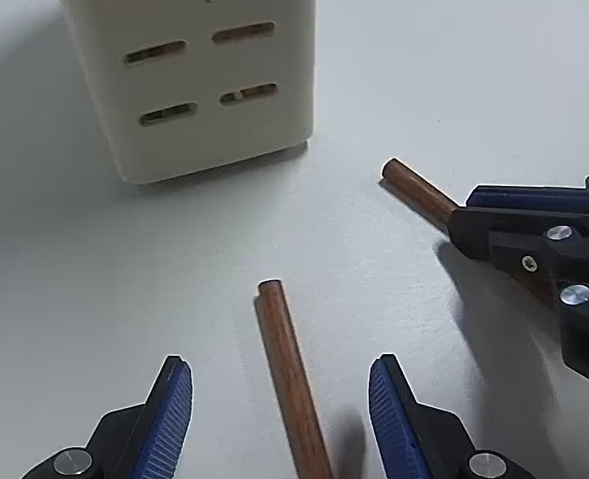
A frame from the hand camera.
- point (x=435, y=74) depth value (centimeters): 23
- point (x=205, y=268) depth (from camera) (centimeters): 16
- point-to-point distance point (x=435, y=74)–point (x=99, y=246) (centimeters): 17
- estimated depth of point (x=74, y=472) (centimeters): 7
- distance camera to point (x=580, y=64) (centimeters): 24
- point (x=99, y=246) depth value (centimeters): 17
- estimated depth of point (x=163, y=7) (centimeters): 13
